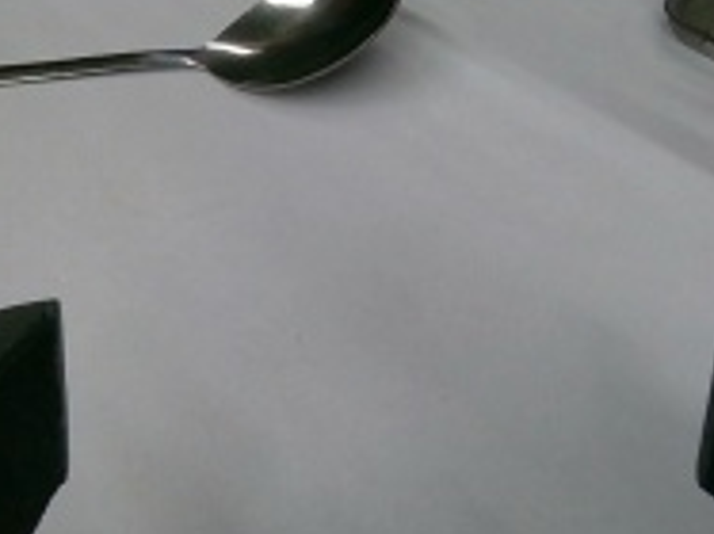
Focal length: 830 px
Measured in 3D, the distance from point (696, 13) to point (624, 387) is 3.8 in.
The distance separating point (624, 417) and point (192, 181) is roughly 3.9 in.
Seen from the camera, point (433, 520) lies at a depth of 5.2 in.
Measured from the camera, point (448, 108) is 7.4 in away.
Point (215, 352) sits 6.0 in from the camera.
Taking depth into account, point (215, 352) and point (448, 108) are 3.1 in apart.
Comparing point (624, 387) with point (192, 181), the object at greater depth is point (192, 181).
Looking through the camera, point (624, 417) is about 5.6 in away.
